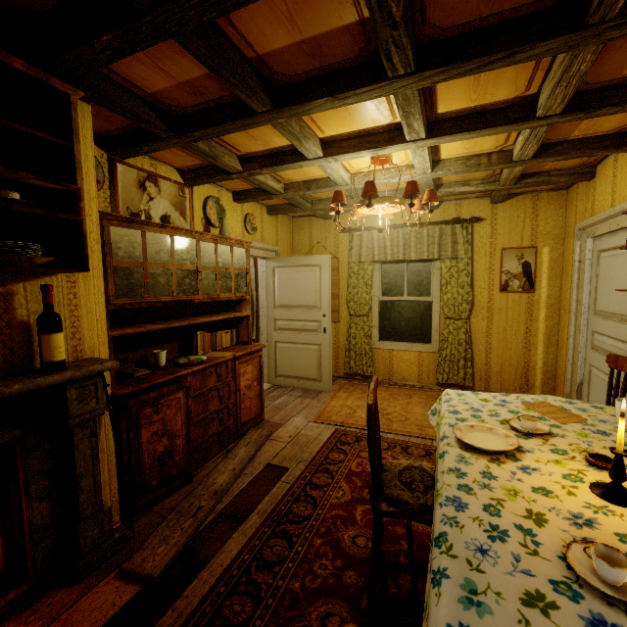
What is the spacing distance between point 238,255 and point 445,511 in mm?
3124

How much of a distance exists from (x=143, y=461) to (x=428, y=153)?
3412 mm

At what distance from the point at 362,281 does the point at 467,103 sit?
10.5 ft

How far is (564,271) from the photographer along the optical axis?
164 inches

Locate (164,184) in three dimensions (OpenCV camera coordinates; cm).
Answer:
(-151, -130, 317)

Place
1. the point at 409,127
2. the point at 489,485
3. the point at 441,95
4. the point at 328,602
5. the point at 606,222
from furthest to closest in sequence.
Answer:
the point at 606,222 → the point at 409,127 → the point at 441,95 → the point at 328,602 → the point at 489,485

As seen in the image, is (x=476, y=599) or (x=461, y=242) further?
(x=461, y=242)

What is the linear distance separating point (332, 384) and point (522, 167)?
385 cm

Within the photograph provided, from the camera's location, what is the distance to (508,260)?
4.47m

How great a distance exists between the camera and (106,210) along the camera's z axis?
265 centimetres

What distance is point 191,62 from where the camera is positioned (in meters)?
1.75

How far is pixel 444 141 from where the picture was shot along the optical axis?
248 centimetres

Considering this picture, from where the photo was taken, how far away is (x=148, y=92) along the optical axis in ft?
6.61

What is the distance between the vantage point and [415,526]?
217 centimetres

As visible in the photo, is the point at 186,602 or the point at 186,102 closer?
the point at 186,602

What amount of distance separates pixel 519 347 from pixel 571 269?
48.0 inches

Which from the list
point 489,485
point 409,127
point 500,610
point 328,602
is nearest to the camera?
point 500,610

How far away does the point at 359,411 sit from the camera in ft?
13.5

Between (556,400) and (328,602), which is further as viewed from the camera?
(556,400)

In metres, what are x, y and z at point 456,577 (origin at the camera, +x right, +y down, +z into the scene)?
(0.40, 0.73, 0.87)

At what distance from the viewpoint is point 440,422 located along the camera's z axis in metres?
1.94

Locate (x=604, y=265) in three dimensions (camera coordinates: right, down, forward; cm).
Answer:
(298, -49, 320)

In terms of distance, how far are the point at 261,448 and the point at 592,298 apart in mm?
3952
